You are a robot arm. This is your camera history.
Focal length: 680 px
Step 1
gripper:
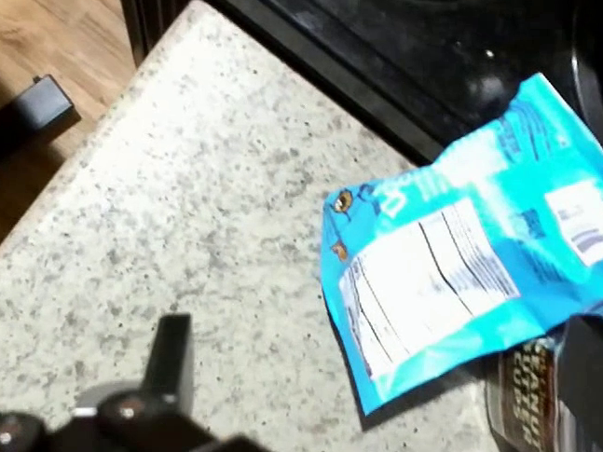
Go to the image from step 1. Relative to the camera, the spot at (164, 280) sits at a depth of 16.6 inches.
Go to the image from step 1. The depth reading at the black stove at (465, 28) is 16.9 inches.
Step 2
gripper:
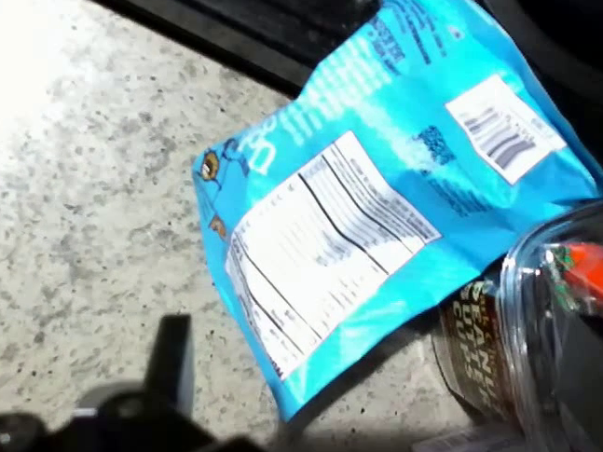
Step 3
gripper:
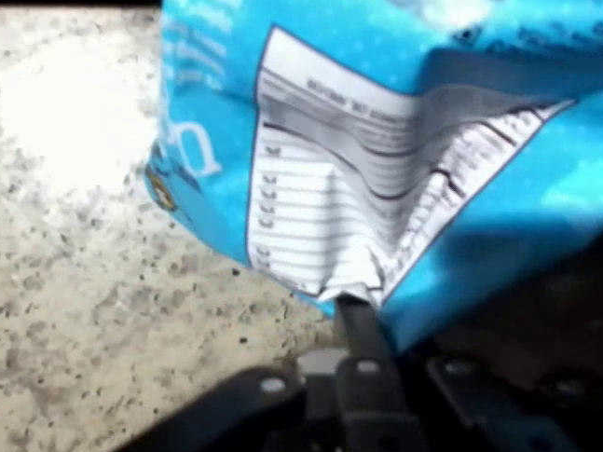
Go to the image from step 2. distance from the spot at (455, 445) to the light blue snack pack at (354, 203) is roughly 6.3 inches
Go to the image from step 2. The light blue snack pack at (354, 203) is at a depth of 10.9 inches.
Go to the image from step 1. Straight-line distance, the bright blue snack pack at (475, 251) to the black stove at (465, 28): 5.9 inches.
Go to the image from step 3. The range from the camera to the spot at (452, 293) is 5.7 inches.
